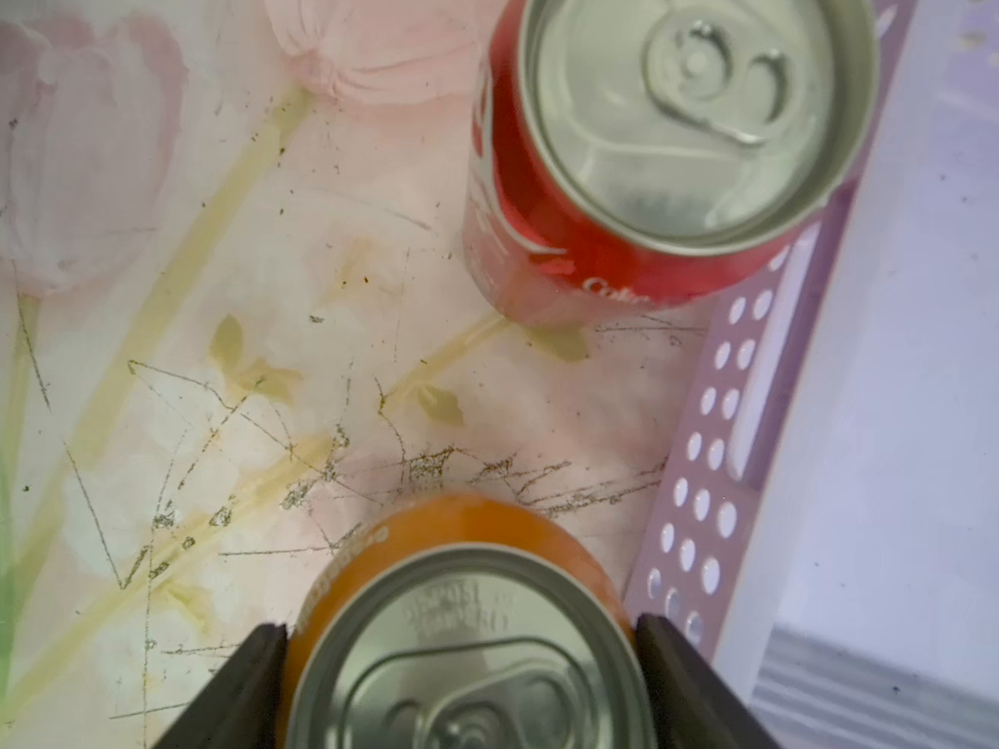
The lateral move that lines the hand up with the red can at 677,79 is 3 cm right.
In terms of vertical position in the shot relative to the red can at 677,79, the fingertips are further down.
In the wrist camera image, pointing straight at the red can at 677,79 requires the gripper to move up.
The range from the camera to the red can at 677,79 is 8 cm.
